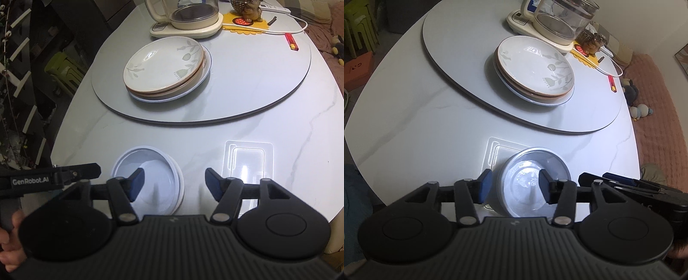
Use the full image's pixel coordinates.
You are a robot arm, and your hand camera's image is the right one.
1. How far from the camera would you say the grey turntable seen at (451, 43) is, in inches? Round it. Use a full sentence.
The camera is separated from the grey turntable seen at (451, 43) by 13 in.
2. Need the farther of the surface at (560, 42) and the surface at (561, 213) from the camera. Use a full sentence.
Ranking the surface at (560, 42) and the surface at (561, 213) by depth, the farther comes out as the surface at (560, 42).
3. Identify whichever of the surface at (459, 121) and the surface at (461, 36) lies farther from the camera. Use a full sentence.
Comparing the surface at (461, 36) and the surface at (459, 121), the more distant object is the surface at (461, 36).
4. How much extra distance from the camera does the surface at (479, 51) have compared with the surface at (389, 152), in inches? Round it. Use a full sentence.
Relative to the camera, the surface at (479, 51) is deeper than the surface at (389, 152) by 5 in.
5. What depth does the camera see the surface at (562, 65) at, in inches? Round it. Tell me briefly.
The surface at (562, 65) sits 15 in from the camera.
